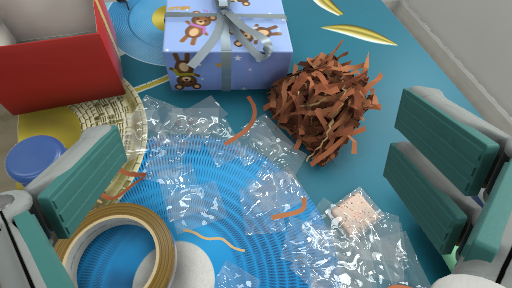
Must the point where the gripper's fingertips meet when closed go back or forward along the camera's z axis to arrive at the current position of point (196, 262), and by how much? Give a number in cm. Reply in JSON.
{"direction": "forward", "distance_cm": 15.7}

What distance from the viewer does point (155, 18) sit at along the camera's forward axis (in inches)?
18.18

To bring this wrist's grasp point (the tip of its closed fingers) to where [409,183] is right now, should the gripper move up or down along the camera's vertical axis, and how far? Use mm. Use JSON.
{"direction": "down", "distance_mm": 19}

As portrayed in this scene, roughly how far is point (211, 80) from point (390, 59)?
0.957ft

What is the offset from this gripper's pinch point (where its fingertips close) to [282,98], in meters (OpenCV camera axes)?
(0.032, -0.053, 0.225)

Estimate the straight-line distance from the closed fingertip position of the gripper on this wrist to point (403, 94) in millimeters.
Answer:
63

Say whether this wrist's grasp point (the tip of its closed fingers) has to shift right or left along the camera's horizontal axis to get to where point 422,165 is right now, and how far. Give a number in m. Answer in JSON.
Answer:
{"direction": "right", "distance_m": 0.065}

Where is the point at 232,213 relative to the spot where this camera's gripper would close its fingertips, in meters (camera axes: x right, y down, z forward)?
(-0.026, 0.078, 0.185)

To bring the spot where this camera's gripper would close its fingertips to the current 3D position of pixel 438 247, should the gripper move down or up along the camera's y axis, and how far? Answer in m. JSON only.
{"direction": "down", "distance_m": 0.038}

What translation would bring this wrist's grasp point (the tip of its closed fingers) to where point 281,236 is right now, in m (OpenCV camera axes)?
(0.027, 0.101, 0.177)

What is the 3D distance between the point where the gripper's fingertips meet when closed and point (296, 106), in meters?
0.222

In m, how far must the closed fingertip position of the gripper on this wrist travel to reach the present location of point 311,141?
0.228

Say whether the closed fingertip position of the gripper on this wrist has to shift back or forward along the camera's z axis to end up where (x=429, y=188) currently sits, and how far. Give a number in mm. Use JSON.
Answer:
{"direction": "back", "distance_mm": 26}

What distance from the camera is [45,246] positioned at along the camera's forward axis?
69 millimetres

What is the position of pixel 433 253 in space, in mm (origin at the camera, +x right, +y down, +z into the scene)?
(192, 119, 314)

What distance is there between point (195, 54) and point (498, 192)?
1.067 ft

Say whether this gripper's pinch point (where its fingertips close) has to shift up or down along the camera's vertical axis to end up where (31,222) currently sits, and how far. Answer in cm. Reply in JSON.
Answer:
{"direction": "down", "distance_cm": 2.3}

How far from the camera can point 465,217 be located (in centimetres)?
9.1

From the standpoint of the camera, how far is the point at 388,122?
39.9 cm

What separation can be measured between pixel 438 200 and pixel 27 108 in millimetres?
423
